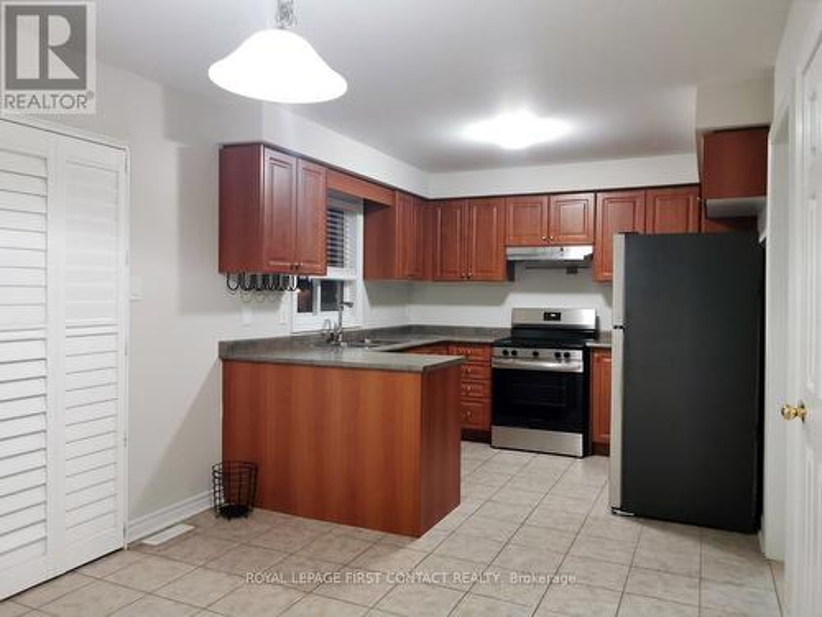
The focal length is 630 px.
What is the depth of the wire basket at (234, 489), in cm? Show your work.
Endpoints: (234, 461), (234, 518)
Physical span ≈ 34.5 cm
Span in pixels = 518 - 461 = 57 px
Depth = focal length * physical span / span in pixels = 630 * 34.5 / 57 = 381.3 cm
